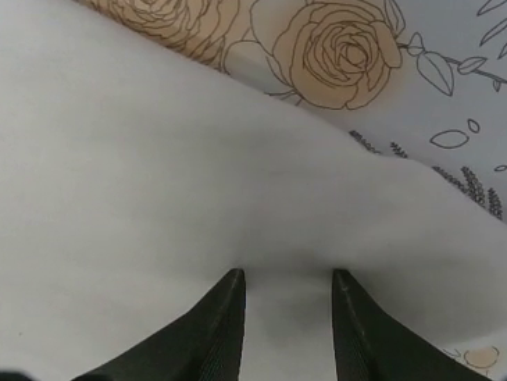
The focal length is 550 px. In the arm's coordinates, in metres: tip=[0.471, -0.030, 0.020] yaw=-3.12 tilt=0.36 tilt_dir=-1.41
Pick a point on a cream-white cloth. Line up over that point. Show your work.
Cream-white cloth: at (59, 181)
Spot straight below the gripper: (288, 266)
Offset right in the picture ≈ -0.059 m
Offset up in the picture ≈ 0.026 m
Picture right, in the arm's axes = (cos(yaw), sin(yaw)) = (cos(-3.12), sin(-3.12)) = (-1.000, -0.022)
Picture up, in the arm's axes = (-sin(yaw), cos(yaw)) = (0.022, -1.000)
Move = offset right · picture right + offset up · picture up = -0.059 · (-1.000, -0.022) + 0.026 · (0.022, -1.000) = (0.060, -0.025) m
New position = tip + move = (0.471, -0.030) + (0.060, -0.025) = (0.531, -0.055) m
Distance to move = √(0.060² + (-0.025)²) = 0.065 m
Lined up before moving (within 0.02 m)? 0.065 ≥ 0.02, so no
